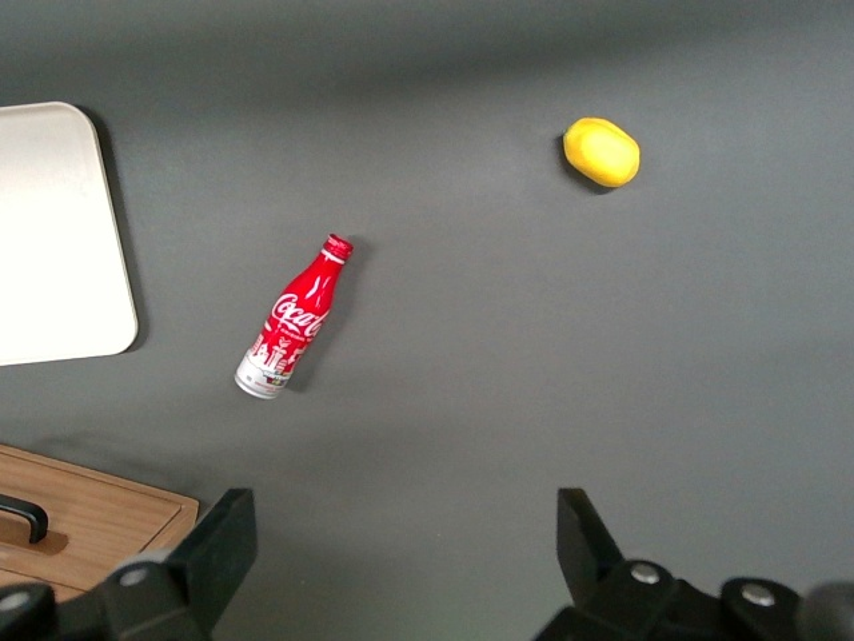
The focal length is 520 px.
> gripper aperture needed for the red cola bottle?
Close to 5.2 cm.
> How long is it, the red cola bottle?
I'd put the red cola bottle at 19.2 cm.
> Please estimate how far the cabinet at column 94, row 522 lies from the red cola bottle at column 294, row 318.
It comes to 30.3 cm.
